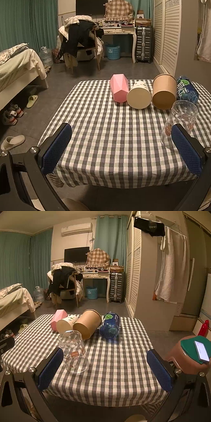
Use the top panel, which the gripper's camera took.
Relative to the camera, the brown paper cup @ (164,92) sits at a depth of 319 mm.
A gripper closing on the white paper cup @ (139,95) needs an opening of about 72 mm.
The range from the camera to the pink faceted cup @ (119,91) is 364 mm.
